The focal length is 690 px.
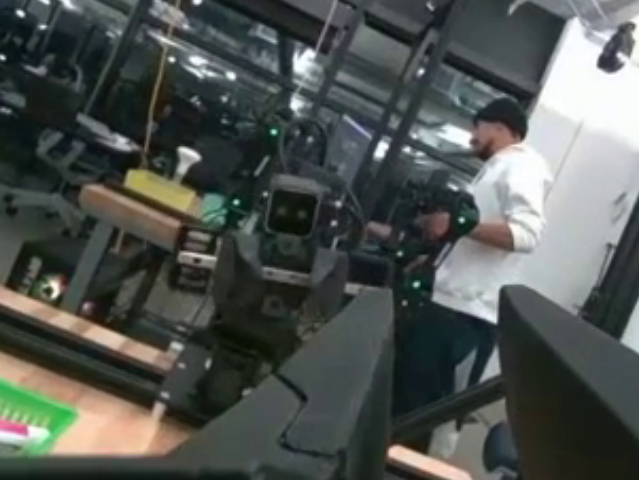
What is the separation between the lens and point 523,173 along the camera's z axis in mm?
2276

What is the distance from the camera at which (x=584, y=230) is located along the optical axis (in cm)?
466.7

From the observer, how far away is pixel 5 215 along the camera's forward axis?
4.484 m

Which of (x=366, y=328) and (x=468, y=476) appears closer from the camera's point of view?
(x=366, y=328)

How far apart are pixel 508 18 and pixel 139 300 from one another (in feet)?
10.585

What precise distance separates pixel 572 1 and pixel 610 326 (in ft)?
13.816

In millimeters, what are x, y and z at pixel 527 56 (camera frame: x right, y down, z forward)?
(1478, -1300, 4684)

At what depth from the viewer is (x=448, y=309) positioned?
7.298 ft

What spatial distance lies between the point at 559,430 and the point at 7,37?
506.8 centimetres

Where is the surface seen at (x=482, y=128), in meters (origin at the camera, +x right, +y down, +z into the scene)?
(0.606, -0.411, 2.471)

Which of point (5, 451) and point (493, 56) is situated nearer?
point (5, 451)

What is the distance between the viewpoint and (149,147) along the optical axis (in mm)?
4578

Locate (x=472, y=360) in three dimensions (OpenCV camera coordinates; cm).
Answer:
(51.2, 39.7, 226.7)

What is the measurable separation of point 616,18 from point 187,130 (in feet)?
9.509

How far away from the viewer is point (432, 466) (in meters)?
0.873

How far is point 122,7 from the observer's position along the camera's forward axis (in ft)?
14.957

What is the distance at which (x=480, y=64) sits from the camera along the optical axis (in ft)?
15.359

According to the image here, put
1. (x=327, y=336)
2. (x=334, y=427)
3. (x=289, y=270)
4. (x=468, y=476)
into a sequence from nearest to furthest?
1. (x=334, y=427)
2. (x=327, y=336)
3. (x=289, y=270)
4. (x=468, y=476)

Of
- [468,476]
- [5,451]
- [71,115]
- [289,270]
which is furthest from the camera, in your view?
[71,115]

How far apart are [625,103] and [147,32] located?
10.804 ft

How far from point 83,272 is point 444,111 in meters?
3.256

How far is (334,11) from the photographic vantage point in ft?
15.071

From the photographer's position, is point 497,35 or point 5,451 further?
point 497,35
